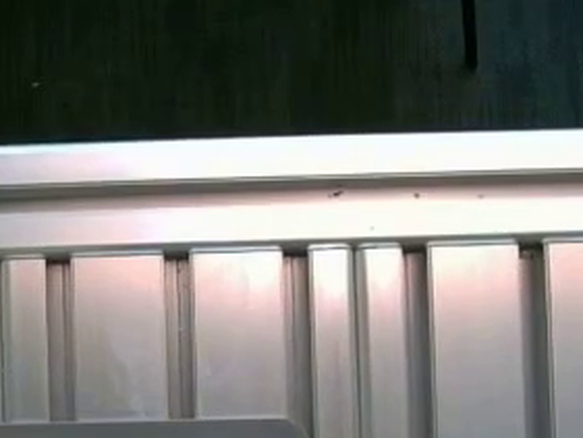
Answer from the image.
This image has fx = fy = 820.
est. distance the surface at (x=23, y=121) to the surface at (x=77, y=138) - 3 inches.
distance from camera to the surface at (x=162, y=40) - 45 inches.
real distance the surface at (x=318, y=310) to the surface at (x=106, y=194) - 3 inches.
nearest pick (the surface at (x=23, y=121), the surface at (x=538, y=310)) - The surface at (x=538, y=310).
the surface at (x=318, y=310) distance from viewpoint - 11 inches.
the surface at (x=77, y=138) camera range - 43 inches.
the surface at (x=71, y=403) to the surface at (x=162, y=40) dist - 37 inches.
